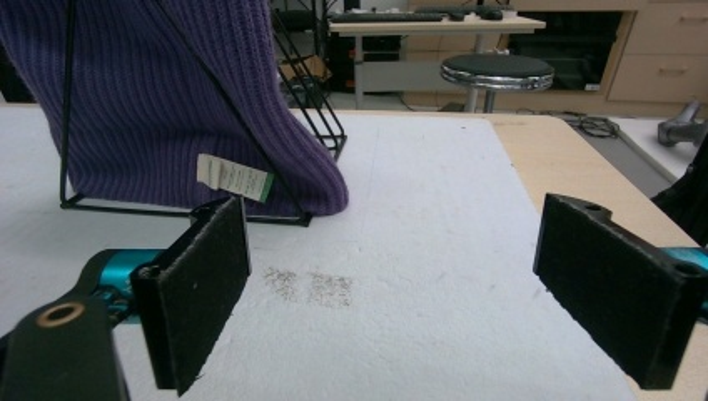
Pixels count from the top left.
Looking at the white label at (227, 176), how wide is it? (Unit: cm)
1.8 cm
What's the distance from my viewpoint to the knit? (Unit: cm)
24.4 cm
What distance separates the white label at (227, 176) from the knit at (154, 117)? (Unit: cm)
6.2 cm
